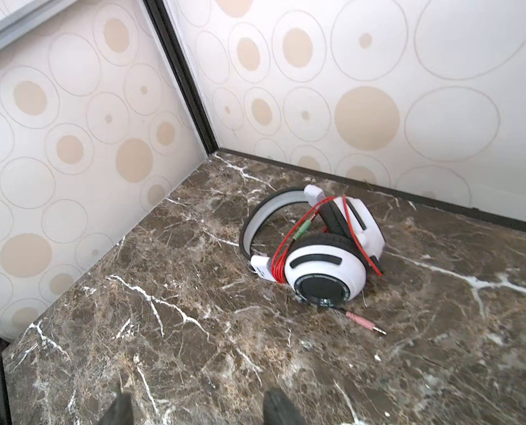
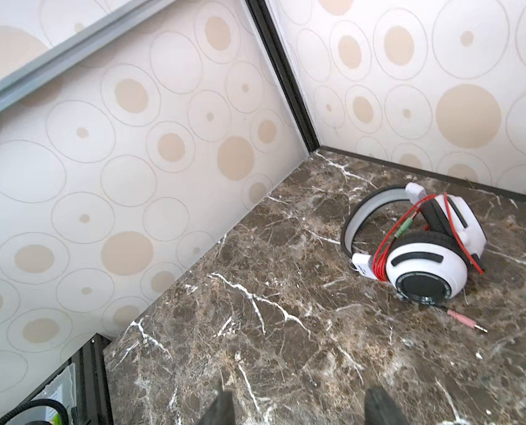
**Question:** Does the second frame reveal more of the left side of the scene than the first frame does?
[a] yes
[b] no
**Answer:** a

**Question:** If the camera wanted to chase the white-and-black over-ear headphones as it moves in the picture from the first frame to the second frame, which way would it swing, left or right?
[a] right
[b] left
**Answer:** a

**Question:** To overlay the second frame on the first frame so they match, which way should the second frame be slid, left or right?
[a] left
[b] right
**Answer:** a

